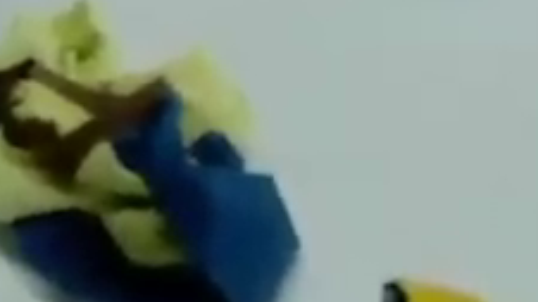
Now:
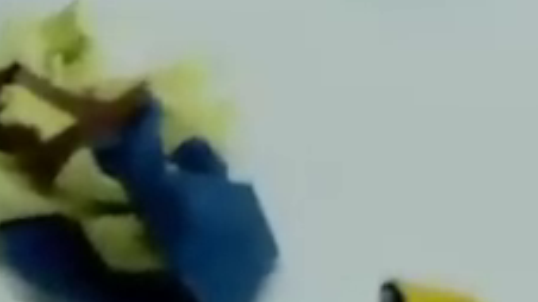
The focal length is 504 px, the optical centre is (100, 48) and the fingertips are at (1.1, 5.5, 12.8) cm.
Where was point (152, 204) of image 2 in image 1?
[174, 197]
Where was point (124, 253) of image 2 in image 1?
[146, 247]
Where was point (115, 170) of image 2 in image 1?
[135, 164]
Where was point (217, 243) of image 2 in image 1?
[240, 235]
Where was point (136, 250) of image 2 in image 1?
[157, 244]
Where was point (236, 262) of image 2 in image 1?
[259, 254]
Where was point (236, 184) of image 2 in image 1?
[256, 176]
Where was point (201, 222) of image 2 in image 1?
[223, 214]
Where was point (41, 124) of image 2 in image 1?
[59, 119]
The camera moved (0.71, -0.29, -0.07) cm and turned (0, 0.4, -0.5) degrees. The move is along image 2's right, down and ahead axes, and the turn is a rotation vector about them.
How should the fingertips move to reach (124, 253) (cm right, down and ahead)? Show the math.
In image 1: (146, 247)
Lens distortion: significant, but it mostly cancels in the depth
Without the rotation = (146, 247) rotated by (0, -0.4, 0.5) degrees = (141, 247)
Disparity in x = 141 - 124 = 17 px
Pixels from centre = 141 - 100 = 41 px
Depth = (focal length * move right - pixels from centre * move ahead) / disparity = (504 * 0.71 - 41 * (-0.07)) / 17 = (357.84 - (-2.87)) / 17 = 360.71 / 17 = 21.2 cm
Right of the camera ~ 1.1 cm
Down from the camera ~ 9.2 cm
Offset = (right, down, depth) - fingertips = (1.1, 9.2, 21.2) - (1.1, 5.5, 12.8) = (0.0, 3.7, 8.4) cm
Between the fingers? no
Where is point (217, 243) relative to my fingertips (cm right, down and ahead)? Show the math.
In image 1: (240, 235)
Lens distortion: too large to triangulate
Depth ~ 19.4 cm
Right of the camera ~ 4.9 cm
Down from the camera ~ 8.1 cm
Offset = (right, down, depth) - fingertips = (4.9, 8.1, 19.4) - (1.1, 5.5, 12.8) = (3.8, 2.6, 6.6) cm
Between the fingers? no
